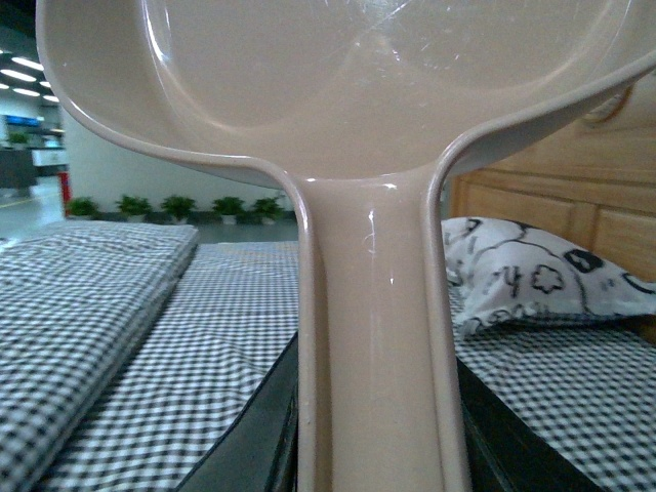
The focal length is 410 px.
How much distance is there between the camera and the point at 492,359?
0.75 m

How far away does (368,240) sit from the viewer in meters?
0.09

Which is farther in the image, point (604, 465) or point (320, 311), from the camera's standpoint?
point (604, 465)

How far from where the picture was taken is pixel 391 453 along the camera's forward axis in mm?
73

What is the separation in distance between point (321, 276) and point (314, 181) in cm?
2.3

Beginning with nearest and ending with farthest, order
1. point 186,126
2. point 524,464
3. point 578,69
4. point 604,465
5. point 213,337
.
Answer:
point 524,464 < point 578,69 < point 186,126 < point 604,465 < point 213,337

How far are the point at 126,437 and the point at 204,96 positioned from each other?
54.5 centimetres

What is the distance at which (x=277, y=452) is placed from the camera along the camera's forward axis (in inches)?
2.53

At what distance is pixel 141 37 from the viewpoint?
0.18 metres

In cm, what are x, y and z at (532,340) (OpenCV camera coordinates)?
(41.5, 18.0, 82.4)

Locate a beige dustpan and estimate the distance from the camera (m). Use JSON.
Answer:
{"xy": [369, 93], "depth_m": 0.161}

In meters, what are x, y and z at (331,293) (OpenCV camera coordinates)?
(0.001, 0.009, 0.086)

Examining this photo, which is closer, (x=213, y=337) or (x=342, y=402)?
(x=342, y=402)

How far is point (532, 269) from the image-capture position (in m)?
0.79

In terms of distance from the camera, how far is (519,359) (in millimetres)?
753

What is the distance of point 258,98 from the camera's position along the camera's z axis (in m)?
0.17

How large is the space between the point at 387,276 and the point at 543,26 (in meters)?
0.13

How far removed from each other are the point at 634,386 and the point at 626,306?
0.17 m
